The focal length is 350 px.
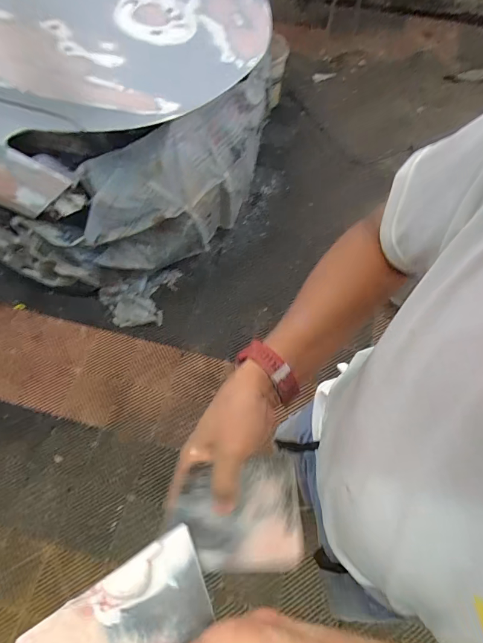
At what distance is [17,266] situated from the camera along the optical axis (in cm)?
157.6

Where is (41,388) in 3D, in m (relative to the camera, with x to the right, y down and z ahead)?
(-0.851, 0.286, 1.509)

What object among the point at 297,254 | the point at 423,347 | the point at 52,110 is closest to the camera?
the point at 423,347

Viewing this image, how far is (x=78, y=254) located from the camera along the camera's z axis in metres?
1.34

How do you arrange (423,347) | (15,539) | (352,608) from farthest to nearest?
1. (15,539)
2. (352,608)
3. (423,347)

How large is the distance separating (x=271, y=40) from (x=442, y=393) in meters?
2.04

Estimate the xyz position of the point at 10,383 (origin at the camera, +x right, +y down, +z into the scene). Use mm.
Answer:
(-970, 262, 1491)

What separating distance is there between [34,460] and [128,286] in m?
0.81

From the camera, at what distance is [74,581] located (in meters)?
1.19

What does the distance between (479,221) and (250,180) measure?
1.86m

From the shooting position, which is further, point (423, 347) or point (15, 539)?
point (15, 539)

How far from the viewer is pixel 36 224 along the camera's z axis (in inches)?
47.78

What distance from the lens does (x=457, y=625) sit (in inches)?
10.74

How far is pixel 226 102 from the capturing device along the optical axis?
1.25 metres

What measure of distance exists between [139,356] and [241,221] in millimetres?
865

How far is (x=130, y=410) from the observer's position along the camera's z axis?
4.809 feet

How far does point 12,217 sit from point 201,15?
92.9 centimetres

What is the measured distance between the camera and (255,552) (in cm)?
34.5

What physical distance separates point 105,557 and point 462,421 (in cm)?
137.6

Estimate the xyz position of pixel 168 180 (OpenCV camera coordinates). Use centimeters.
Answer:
(-26.6, -51.3, 128.7)

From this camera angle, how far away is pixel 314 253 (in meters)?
1.81

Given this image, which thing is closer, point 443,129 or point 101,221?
point 101,221

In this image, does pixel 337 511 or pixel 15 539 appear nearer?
pixel 337 511
